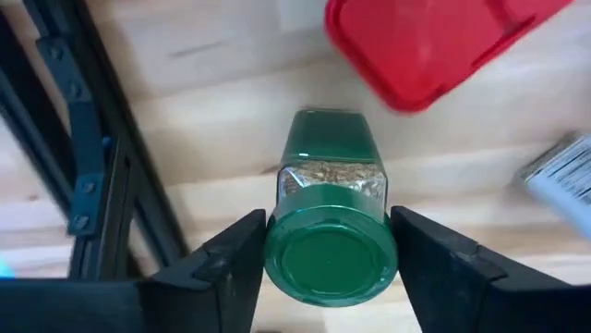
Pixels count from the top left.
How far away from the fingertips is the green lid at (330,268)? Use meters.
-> 0.023 meters
